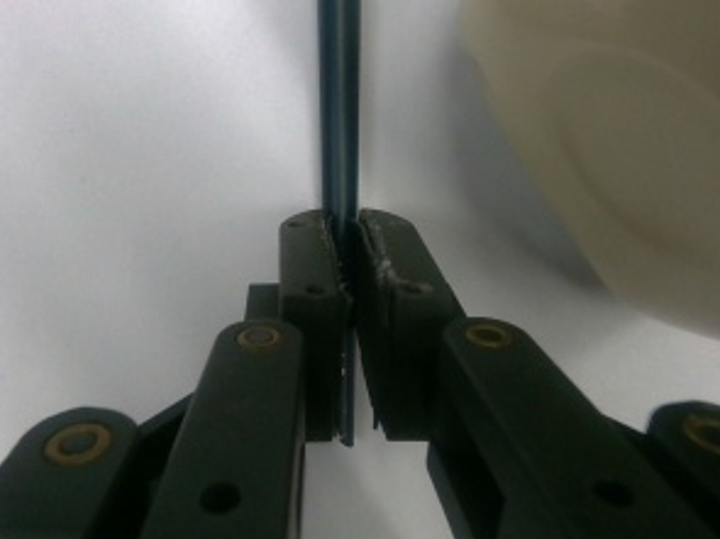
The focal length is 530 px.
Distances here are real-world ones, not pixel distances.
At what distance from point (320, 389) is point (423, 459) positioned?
4.3cm

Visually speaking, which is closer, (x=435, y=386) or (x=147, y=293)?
(x=435, y=386)

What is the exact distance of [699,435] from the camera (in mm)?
64

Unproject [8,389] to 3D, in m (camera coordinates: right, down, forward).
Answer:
(-0.073, 0.025, 0.102)

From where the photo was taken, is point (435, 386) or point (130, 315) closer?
point (435, 386)

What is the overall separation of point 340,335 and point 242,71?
0.06 meters

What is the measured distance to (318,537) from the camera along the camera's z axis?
11.1cm

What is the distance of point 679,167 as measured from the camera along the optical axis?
0.215ft

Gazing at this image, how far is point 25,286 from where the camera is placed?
10.1 cm

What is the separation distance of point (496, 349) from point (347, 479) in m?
0.06

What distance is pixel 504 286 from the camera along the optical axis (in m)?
0.11

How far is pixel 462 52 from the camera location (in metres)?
0.11

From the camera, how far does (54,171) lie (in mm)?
101

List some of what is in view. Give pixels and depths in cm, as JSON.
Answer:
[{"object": "cup", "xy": [667, 137], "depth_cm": 6.4}, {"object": "pencil", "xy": [340, 101], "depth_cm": 10.4}]

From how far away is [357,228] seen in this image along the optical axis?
0.321ft

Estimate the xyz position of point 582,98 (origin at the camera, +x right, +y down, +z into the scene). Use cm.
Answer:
(2.9, -2.3, 7.4)

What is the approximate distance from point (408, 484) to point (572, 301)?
0.05 meters
